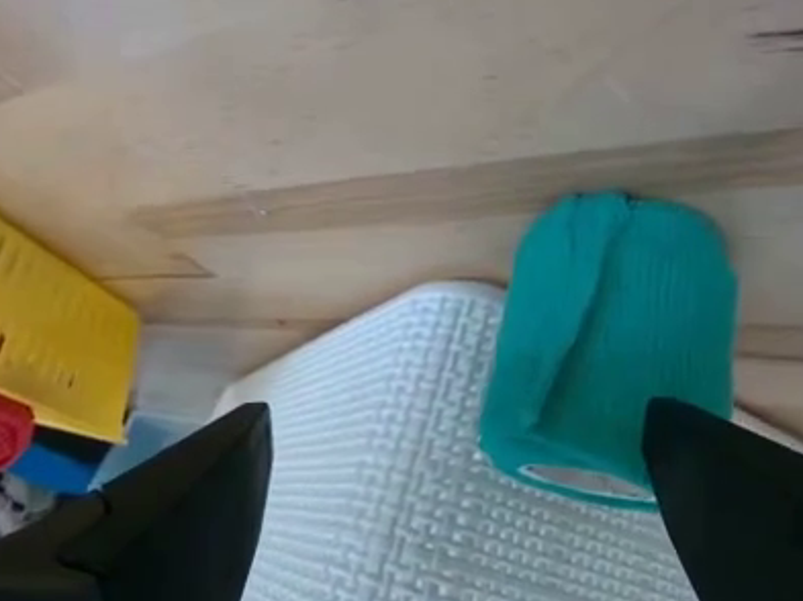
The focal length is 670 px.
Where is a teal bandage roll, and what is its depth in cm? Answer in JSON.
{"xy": [609, 340], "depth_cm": 12.3}
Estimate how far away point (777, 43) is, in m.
0.09
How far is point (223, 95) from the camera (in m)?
0.14
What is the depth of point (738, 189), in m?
0.12
